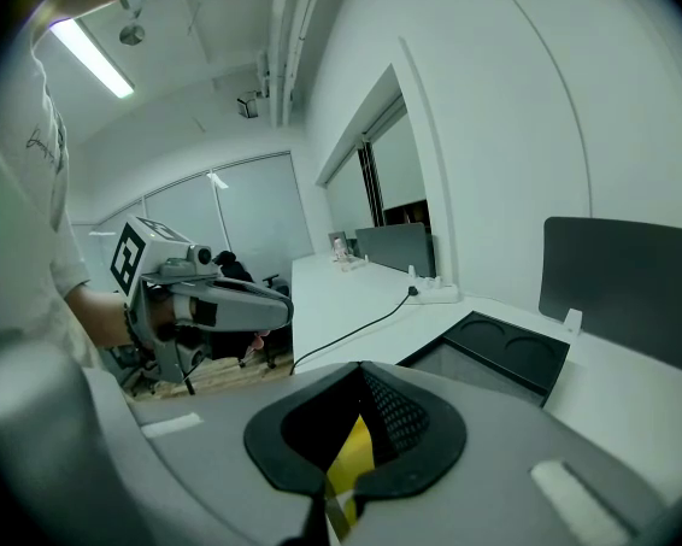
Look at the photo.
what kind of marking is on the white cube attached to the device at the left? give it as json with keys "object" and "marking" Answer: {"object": "white cube", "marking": "black and white square fiducial marker pattern"}
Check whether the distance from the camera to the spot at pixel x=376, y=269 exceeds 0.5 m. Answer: yes
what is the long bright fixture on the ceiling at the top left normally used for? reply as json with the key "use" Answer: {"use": "lighting the room"}
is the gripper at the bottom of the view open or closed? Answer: it looks partly open
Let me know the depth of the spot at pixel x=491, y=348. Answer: 0.2 m
